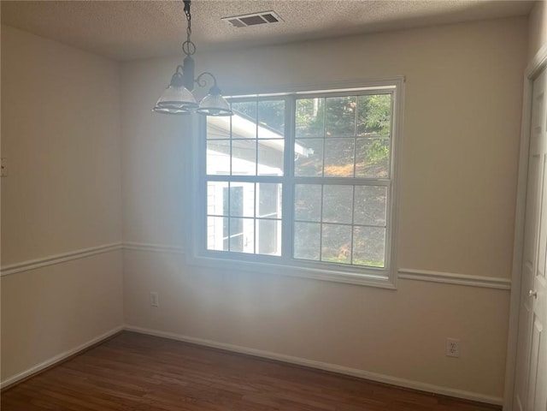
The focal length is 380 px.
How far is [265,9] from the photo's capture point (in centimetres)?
233

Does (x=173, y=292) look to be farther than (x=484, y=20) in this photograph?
Yes

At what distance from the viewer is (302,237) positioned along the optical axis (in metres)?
3.12

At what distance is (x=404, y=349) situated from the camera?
2756 mm

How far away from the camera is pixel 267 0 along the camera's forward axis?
2.20 m

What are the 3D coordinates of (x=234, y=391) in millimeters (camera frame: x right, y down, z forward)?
(-276, 1318, 2682)

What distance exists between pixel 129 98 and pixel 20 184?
1.26 meters

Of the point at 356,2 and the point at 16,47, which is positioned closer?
the point at 356,2

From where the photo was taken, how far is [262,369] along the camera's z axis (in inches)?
118

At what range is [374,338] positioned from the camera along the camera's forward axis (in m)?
2.83

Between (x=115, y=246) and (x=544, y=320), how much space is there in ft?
10.9

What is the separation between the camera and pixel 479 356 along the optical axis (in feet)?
8.44

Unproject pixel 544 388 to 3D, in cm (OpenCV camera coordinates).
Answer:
(123, 83, 171)

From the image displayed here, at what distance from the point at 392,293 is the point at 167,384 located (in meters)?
1.78

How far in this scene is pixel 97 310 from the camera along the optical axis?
343 cm

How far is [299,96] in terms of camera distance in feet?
9.96

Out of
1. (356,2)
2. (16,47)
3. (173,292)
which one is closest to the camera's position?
(356,2)

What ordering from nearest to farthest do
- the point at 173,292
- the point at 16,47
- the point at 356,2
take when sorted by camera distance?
the point at 356,2, the point at 16,47, the point at 173,292

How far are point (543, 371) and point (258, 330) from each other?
2007 millimetres

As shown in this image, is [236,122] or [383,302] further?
[236,122]

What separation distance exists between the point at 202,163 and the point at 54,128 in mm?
1194

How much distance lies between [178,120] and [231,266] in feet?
4.52

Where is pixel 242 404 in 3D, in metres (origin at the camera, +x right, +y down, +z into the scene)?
(-0.21, 1.33, 2.53)
